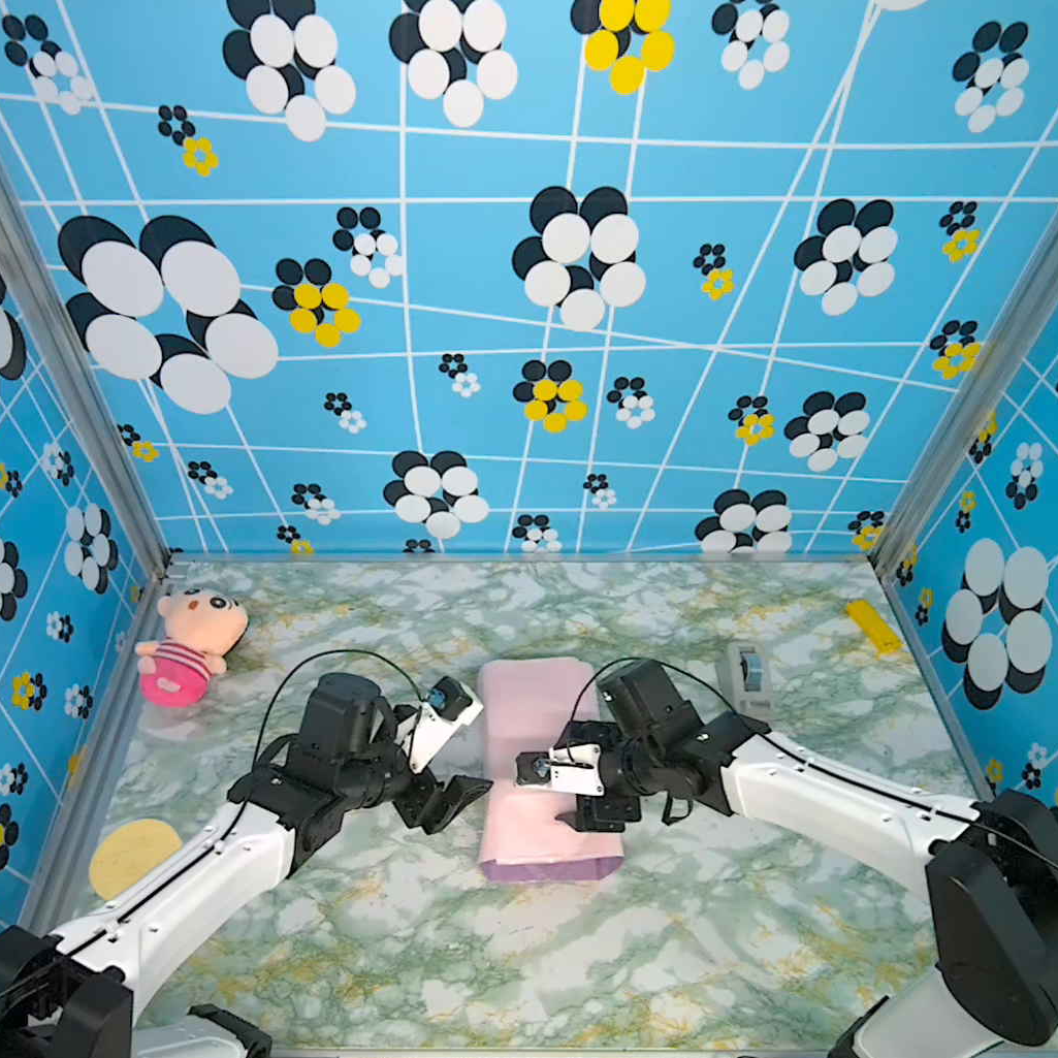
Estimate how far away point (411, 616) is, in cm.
116.0
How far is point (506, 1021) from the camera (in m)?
0.804
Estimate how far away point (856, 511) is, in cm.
120.4
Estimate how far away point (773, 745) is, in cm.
61.4
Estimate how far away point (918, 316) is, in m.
0.960
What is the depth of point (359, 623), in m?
1.150
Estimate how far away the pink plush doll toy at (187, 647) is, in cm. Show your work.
Opposite edges: (158, 705), (216, 589)
Physical size ≈ 17.6 cm
Size in the image = √((216 − 158)² + (705 − 589)²) = 130 px
Focal length ≈ 760 px
Distance from the camera = focal length × physical size ÷ size in the image = 760 × 17.6 ÷ 130 = 102.9 cm
